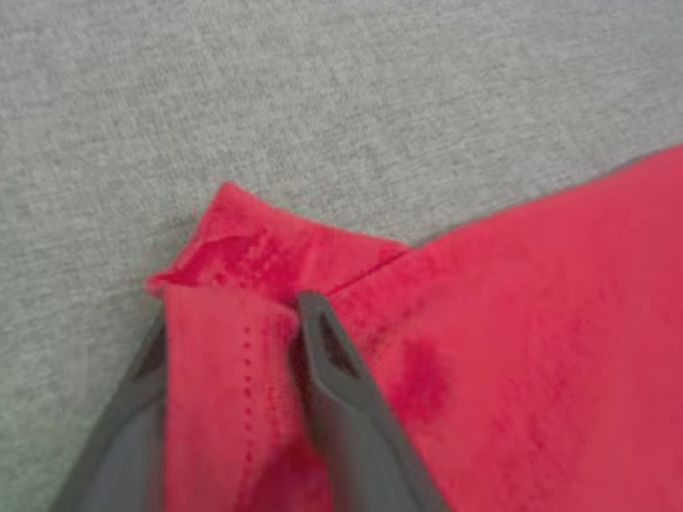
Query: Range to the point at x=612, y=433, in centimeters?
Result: Approx. 11.2 centimeters
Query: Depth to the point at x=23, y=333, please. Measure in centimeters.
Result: Approx. 8.1 centimeters
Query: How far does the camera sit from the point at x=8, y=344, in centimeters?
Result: Approx. 8.0 centimeters
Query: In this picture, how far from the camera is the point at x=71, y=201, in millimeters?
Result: Approx. 92 millimeters
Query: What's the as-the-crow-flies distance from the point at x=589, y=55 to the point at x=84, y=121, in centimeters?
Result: Approx. 14.0 centimeters
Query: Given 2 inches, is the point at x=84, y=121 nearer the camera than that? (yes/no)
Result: No
